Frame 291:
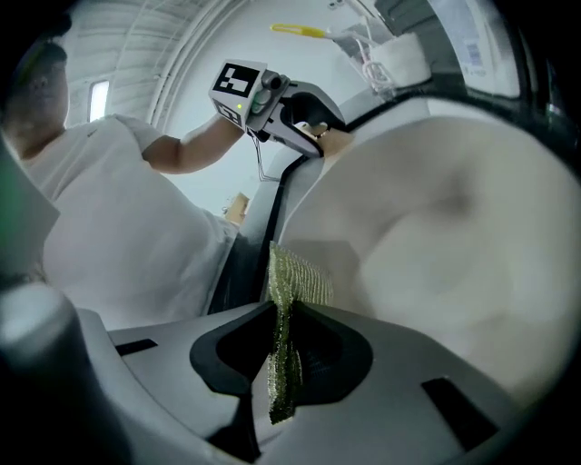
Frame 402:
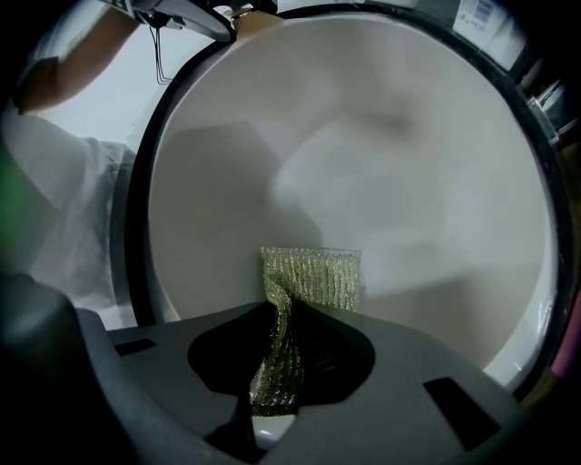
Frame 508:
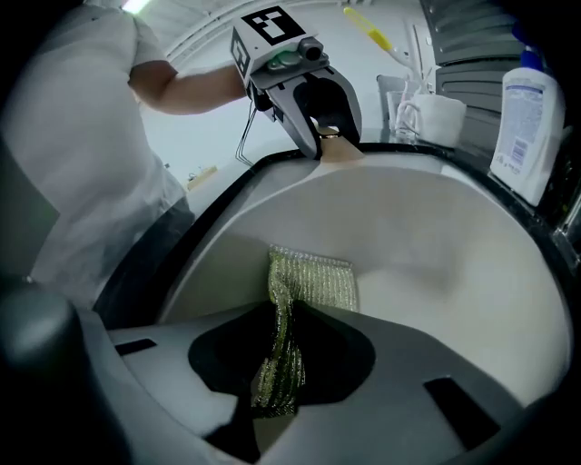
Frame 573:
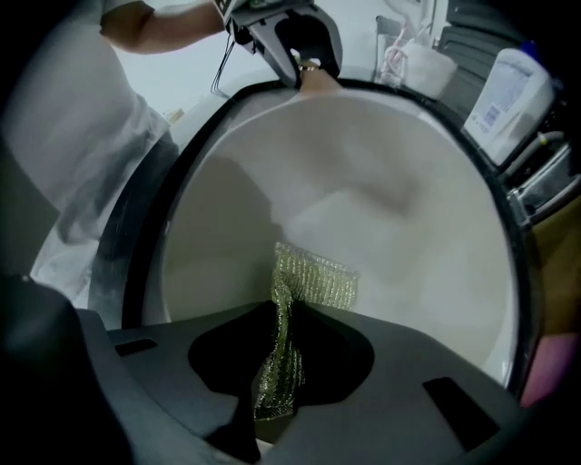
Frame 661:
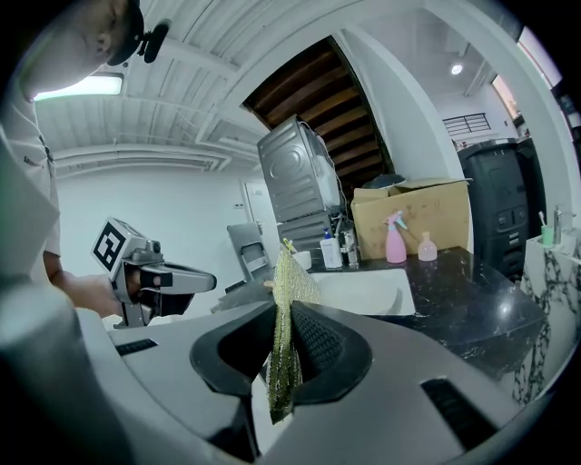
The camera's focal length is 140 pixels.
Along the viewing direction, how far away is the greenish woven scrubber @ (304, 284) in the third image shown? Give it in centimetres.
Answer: approximately 12.1 cm
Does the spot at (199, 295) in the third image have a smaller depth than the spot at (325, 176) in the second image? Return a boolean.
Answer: true
